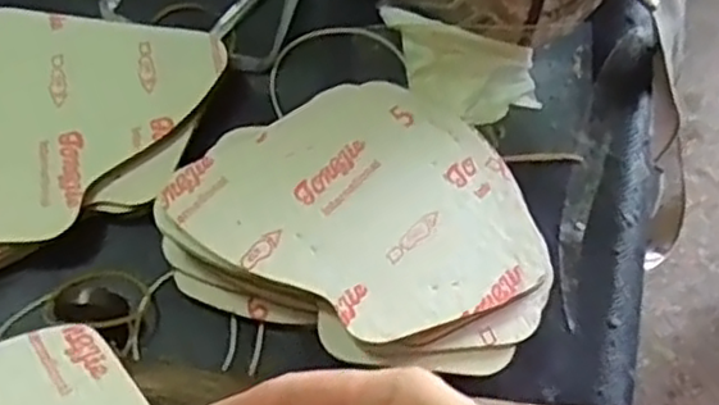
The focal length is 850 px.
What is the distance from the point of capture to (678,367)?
1.135m

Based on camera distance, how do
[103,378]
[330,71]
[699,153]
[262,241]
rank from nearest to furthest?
1. [103,378]
2. [262,241]
3. [330,71]
4. [699,153]

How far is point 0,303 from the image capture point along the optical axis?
37.5 centimetres

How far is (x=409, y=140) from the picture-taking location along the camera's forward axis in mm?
373

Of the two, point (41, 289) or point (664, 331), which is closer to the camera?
point (41, 289)

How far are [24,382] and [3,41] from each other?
207 millimetres

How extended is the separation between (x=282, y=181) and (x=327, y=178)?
0.063 ft

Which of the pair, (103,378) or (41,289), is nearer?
(103,378)

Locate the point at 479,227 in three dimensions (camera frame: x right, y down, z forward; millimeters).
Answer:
(50, 10, 353)

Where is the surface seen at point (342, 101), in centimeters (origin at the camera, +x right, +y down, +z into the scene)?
(-0.7, -4.5, 37.9)

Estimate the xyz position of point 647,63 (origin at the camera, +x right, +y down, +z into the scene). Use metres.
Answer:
(0.150, -0.072, 0.441)

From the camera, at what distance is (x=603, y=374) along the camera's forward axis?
368 mm

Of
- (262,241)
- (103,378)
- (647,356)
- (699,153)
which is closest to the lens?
(103,378)

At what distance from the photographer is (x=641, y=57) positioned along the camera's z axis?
44.0 centimetres

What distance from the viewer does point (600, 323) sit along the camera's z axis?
37.7cm

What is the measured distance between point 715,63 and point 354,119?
1.432 m

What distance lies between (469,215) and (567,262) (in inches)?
2.55

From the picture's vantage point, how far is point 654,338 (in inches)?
45.12

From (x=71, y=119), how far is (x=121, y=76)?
3.2cm

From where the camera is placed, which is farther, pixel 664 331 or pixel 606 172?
pixel 664 331

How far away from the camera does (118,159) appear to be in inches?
15.19

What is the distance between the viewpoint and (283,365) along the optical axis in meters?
0.376

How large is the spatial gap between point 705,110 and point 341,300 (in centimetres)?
114.9
